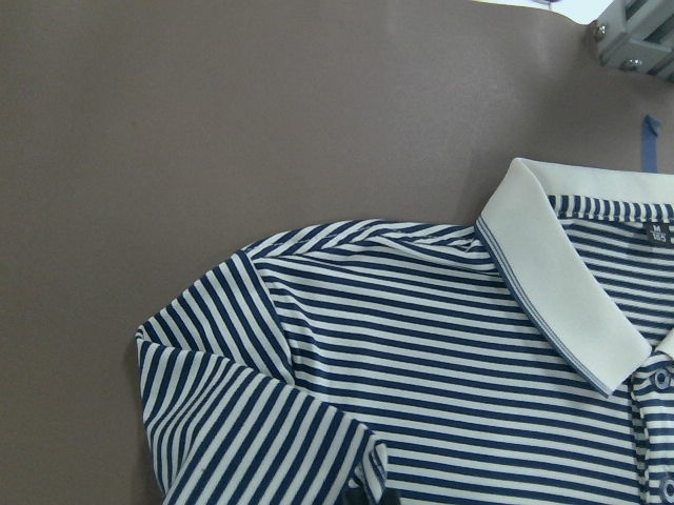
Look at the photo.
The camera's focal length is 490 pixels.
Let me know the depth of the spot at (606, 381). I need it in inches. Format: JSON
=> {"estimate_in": 9.0}
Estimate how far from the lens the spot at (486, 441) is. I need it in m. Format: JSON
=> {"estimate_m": 0.220}
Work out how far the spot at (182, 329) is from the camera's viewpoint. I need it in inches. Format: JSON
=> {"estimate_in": 8.2}
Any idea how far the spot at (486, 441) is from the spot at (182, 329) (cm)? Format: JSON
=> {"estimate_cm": 14.3}
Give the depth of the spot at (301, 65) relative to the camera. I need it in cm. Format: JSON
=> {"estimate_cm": 25.8}
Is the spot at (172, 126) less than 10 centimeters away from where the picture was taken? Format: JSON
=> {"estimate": false}
